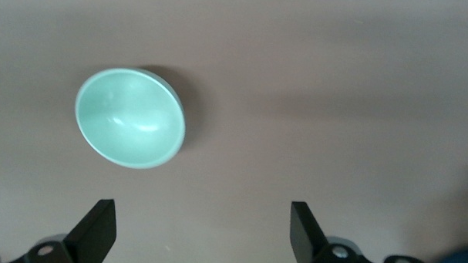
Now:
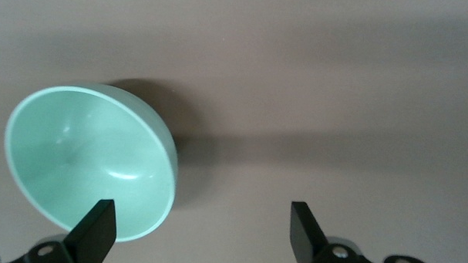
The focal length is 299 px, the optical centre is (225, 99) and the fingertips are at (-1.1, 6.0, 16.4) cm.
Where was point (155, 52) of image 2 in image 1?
[171, 48]
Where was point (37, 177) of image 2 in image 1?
[89, 121]
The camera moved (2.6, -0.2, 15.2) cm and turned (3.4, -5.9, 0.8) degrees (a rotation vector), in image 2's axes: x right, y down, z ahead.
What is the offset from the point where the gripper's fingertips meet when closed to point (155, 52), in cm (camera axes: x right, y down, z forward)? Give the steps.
Match in image 1: (171, 48)
Lens distortion: small
With the camera's turn undone = (171, 48) rotated by (-3.4, 5.9, -0.8) degrees = (202, 67)
Parallax in x = 202 − 155 = 47 px
Pixels from centre = 202 − 225 = -23 px
Depth = (focal length × move right − pixels from centre × move ahead) / parallax = (299 × 2.6 − (-23) × 15.2) / 47 = (777.4 − (-349.6)) / 47 = 1127 / 47 = 24.0 cm
Right of the camera = (x − centre x) × depth / focal length = (155 − 225) × 24.0 / 299 = -5.6 cm
Down from the camera = (y − centre y) × depth / focal length = (52 − 99) × 24.0 / 299 = -3.8 cm
From the fingertips = (right, down, depth) − fingertips = (-5.6, -3.8, 24.0) − (-1.1, 6.0, 16.4) = (-4.5, -9.8, 7.6) cm
Would the fingertips close on that exact spot? no
